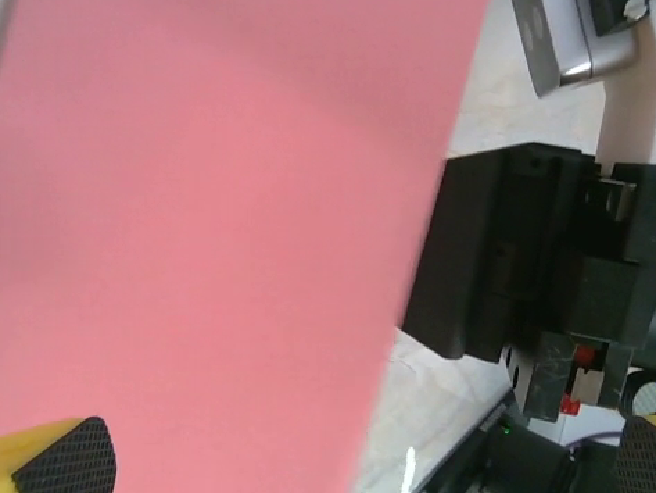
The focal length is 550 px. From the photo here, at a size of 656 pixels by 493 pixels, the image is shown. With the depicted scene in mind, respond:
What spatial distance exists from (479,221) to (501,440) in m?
0.364

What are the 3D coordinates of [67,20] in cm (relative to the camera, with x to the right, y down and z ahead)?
(-5.9, -5.2, 12.6)

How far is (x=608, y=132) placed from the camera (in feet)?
0.490

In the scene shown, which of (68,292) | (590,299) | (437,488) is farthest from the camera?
(437,488)

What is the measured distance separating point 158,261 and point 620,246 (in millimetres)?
125

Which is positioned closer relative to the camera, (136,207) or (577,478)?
(136,207)

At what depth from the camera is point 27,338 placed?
5.52 inches

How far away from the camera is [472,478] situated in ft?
1.443

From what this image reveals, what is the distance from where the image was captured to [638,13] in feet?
0.442

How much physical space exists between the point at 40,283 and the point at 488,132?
251mm

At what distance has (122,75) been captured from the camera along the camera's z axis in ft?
0.457

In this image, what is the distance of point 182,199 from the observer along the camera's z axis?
16.3 centimetres

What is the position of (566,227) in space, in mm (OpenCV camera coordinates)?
(66, -5, 146)

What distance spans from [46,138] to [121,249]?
0.036 meters

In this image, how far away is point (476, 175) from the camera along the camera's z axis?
5.79 inches

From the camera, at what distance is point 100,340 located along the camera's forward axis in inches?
6.15

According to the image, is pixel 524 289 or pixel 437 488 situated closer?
pixel 524 289

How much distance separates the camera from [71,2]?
125mm

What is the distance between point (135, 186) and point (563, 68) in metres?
0.122

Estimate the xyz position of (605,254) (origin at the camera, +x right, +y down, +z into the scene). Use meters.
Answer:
(0.066, 0.002, 0.126)

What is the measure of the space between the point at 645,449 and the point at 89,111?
0.137 m

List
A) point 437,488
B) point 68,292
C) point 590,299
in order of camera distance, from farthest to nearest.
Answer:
point 437,488 → point 68,292 → point 590,299
